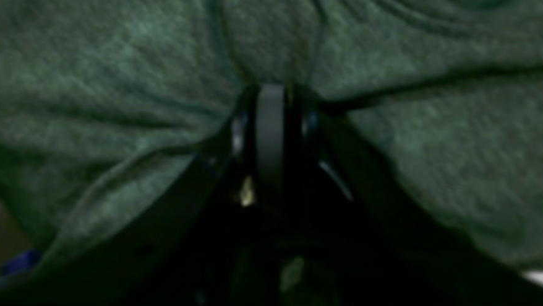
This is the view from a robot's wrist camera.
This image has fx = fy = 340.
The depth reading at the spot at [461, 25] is 3.8 inches.
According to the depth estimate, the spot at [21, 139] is 5.5 inches from the camera.
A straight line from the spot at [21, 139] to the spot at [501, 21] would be 6.8 inches long.
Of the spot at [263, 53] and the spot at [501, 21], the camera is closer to the spot at [501, 21].
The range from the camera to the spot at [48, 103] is 5.4 inches.
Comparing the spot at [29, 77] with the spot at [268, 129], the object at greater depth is the spot at [29, 77].
